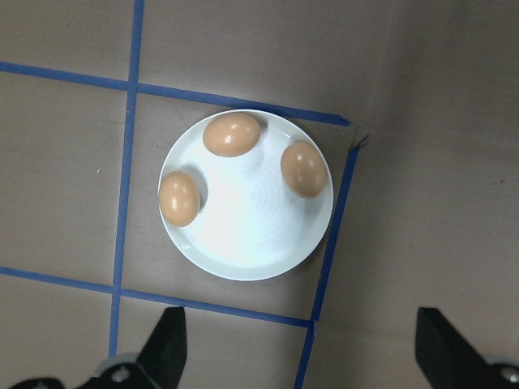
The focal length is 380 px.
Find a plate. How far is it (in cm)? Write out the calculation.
Pixel: (250, 236)
Opposite edges: (236, 110), (257, 279)
Size in pixels = sqrt((257 - 236)^2 + (279 - 110)^2) = 170 px
Actual size: about 18.5 cm
Distance = focal length * actual size / size in pixels = 380 * 18.5 / 170 = 41.4 cm
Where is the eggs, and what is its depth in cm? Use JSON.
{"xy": [232, 134], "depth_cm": 35.8}
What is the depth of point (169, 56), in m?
0.38
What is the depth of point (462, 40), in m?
0.36
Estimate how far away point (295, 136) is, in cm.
37.7
